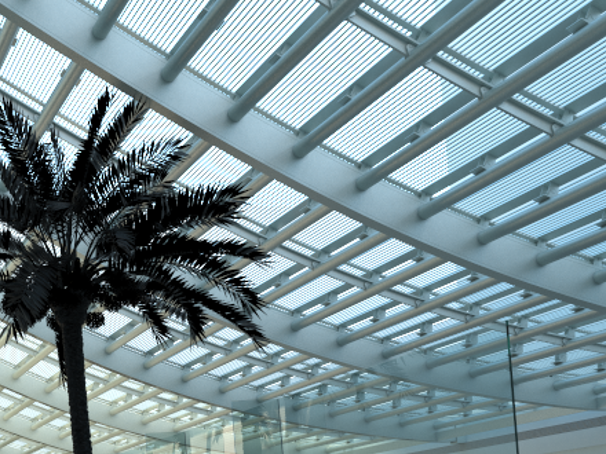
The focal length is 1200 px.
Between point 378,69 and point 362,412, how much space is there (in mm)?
5314

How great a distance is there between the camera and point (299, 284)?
20041mm

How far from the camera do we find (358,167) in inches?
658

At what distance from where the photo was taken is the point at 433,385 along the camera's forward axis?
31.1 feet

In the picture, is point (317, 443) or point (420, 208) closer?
point (317, 443)

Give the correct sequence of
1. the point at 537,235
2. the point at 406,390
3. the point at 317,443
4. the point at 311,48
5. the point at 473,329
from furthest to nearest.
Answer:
the point at 473,329, the point at 537,235, the point at 311,48, the point at 317,443, the point at 406,390

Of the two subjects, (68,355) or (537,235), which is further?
(537,235)

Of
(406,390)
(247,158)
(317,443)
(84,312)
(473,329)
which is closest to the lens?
(406,390)

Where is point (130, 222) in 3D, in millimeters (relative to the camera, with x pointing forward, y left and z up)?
(15125, 2118, 69)

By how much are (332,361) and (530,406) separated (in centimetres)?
612

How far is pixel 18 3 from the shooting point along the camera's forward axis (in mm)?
15105

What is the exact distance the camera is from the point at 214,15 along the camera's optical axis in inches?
555

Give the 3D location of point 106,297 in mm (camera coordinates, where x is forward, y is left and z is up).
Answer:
(14748, 2375, -821)

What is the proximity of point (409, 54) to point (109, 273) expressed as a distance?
4.90 m

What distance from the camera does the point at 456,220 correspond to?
668 inches

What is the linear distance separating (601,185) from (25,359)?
2006 centimetres

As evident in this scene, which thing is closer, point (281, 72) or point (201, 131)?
point (281, 72)

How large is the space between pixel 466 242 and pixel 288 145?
280cm

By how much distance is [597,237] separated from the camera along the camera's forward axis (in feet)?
53.3

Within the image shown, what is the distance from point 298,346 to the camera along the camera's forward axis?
22.3 meters

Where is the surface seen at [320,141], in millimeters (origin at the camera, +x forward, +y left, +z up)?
(15630, -194, 1008)

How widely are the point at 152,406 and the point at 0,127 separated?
18204 mm

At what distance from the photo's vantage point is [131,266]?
14.5 metres
